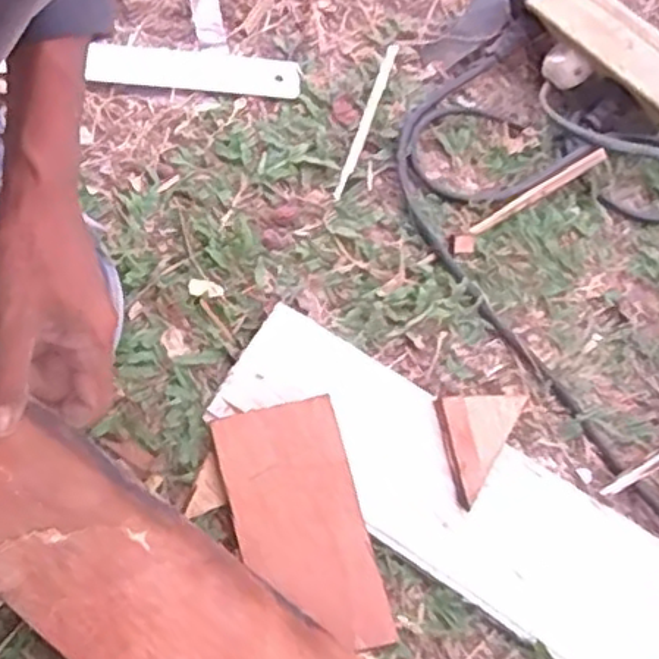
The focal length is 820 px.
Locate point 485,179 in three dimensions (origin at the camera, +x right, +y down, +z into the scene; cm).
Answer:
(10.9, -11.2, 65.0)

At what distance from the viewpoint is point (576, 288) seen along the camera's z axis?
2.060 feet

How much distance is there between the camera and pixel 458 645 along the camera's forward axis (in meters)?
0.50

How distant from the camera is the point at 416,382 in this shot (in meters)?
0.57

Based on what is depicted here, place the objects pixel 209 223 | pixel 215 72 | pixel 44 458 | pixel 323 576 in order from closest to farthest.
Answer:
pixel 44 458, pixel 323 576, pixel 209 223, pixel 215 72

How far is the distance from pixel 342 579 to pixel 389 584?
0.104ft

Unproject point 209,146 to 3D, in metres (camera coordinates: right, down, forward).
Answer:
(-0.093, -0.139, 0.614)

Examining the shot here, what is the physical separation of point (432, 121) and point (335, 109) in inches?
2.93

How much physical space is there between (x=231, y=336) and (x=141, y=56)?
0.26m

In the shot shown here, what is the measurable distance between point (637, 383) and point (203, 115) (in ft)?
1.18

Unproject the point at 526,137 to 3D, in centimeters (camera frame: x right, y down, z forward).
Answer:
(14.3, -14.8, 67.4)

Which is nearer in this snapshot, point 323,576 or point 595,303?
point 323,576

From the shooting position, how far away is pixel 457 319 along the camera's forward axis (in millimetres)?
591

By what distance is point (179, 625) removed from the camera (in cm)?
42.6

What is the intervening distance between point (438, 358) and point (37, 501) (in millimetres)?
283

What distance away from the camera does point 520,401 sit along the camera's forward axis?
0.57m

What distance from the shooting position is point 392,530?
50.5 cm

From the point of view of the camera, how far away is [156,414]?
0.51 m

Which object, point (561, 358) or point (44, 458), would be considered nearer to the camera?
point (44, 458)

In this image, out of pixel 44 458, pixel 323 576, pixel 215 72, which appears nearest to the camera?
pixel 44 458

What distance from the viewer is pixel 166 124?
616 millimetres

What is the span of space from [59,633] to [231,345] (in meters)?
0.21

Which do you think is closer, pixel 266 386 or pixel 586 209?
pixel 266 386
